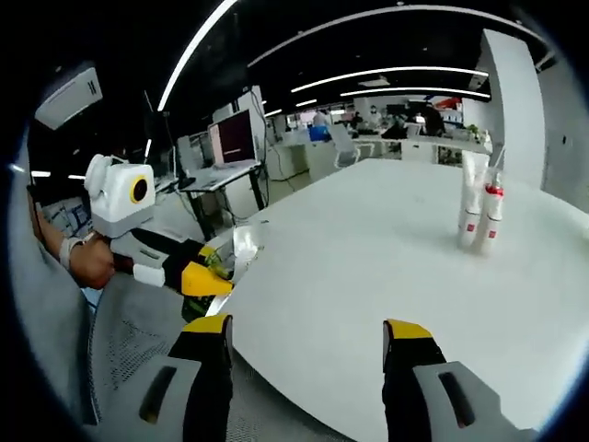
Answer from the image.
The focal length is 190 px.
How far is pixel (317,240) to pixel (306,216) in inches? Just the number. -> 5.1
Nearer to camera: pixel (306,330), or pixel (173,223)? -> pixel (306,330)
camera to pixel (317,240) distance pls
Give it in inches. Just the number. -> 16.5
Estimate how far pixel (173,223) lies from pixel (306,330) in the physical scene. Give it in inches. Just the number. -> 66.2
I'd like the distance from the camera to pixel (342,383). Give it in inches. Just the number. -> 6.4
Please compute the straight-line distance between pixel (342,383) and pixel (356,110). Give it in inches. Just the number. -> 242.4
depth from camera for pixel (306,216)
Give it in inches. Just the number. -> 20.9
